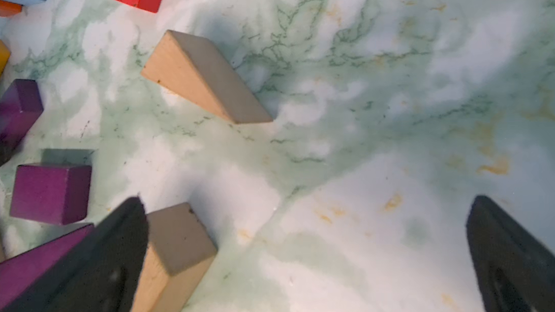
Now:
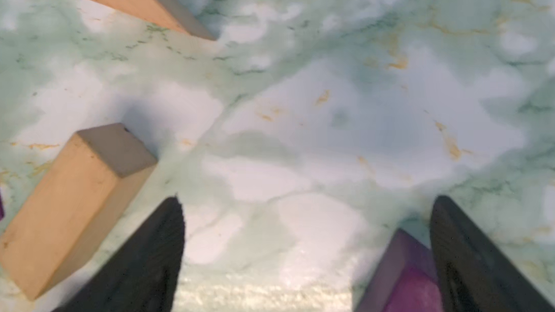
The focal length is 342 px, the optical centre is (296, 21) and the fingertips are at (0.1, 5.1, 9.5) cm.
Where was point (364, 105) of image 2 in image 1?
[448, 221]
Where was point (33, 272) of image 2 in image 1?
out of view
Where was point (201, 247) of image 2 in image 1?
out of view
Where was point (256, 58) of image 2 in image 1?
[315, 144]
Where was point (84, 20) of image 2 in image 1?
[163, 93]
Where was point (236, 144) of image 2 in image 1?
[293, 246]
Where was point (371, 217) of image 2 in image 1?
out of view
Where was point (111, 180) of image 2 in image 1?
[162, 277]
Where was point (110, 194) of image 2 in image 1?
[163, 289]
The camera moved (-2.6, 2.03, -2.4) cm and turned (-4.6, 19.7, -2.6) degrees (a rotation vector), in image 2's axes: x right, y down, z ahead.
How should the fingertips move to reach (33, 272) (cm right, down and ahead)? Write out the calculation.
In image 1: out of view, so can't triangulate
Depth ≈ 13.9 cm
Right of the camera ≈ -10.8 cm
Down from the camera ≈ 9.5 cm
Offset = (right, down, depth) - fingertips = (-10.8, 9.5, 13.9) - (0.1, 5.1, 9.5) = (-10.9, 4.4, 4.4) cm
Would closing now pinch that exact spot? no
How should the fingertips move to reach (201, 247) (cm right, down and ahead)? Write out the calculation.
In image 1: out of view, so can't triangulate
Depth ≈ 16.0 cm
Right of the camera ≈ -4.5 cm
Down from the camera ≈ 9.9 cm
Offset = (right, down, depth) - fingertips = (-4.5, 9.9, 16.0) - (0.1, 5.1, 9.5) = (-4.6, 4.8, 6.5) cm
Would closing now pinch that exact spot? no
